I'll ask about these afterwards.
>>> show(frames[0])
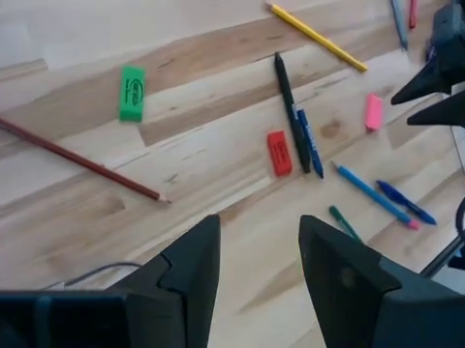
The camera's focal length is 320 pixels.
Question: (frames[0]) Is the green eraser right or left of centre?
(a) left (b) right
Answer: (a)

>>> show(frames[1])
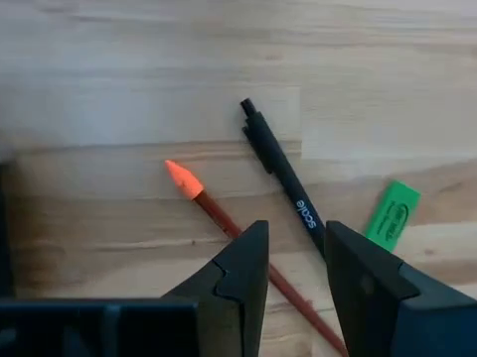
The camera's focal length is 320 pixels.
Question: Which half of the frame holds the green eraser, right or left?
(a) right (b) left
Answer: (a)

